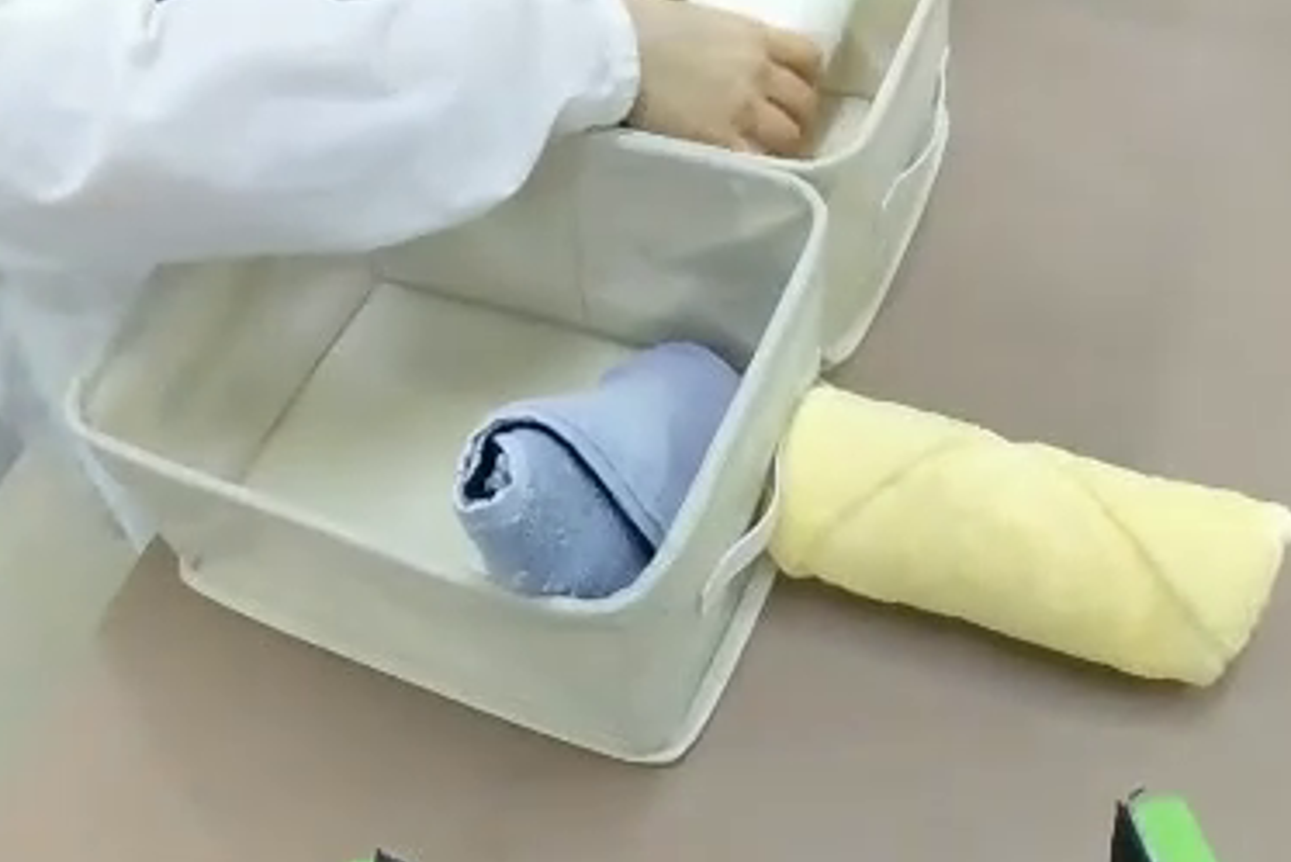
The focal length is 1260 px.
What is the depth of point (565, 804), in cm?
52.3
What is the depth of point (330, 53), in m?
0.432
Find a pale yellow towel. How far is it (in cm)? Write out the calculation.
Location: (1057, 552)
Edges: (1002, 631), (1050, 447)
Span in pixels = sqrt((1050 - 1002)^2 + (631 - 447)^2) = 190 px
Actual span ≈ 8.0 cm
Depth = focal length * actual span / span in pixels = 1260 * 8.0 / 190 = 53.1 cm
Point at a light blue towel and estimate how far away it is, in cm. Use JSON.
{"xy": [572, 482], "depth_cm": 41.2}
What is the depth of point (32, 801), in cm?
54.7
